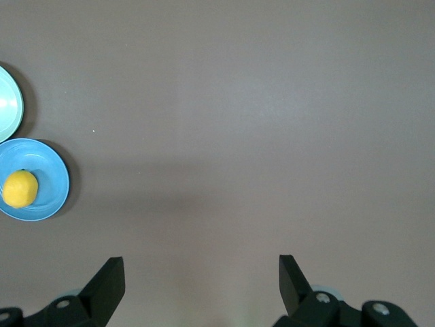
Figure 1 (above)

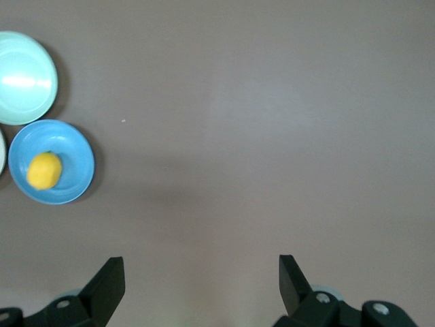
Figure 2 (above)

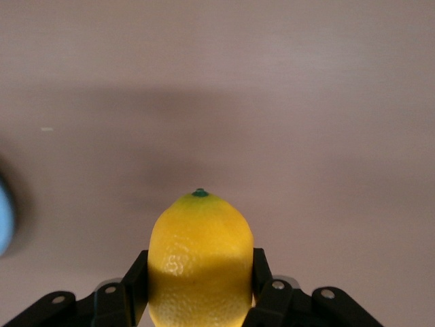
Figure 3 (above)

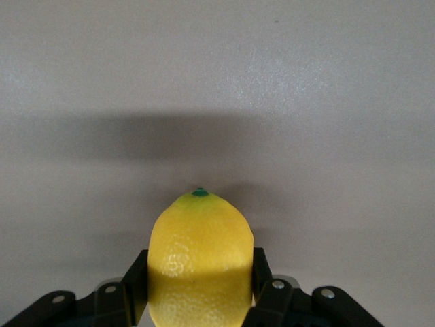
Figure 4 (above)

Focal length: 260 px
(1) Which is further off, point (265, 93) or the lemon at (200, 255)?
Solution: point (265, 93)
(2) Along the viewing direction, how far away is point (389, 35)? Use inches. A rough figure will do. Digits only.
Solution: 6
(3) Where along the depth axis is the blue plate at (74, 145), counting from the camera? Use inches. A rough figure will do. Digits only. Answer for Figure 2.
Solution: 24
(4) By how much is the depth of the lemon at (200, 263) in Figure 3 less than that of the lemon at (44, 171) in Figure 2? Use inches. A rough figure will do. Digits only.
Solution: 18
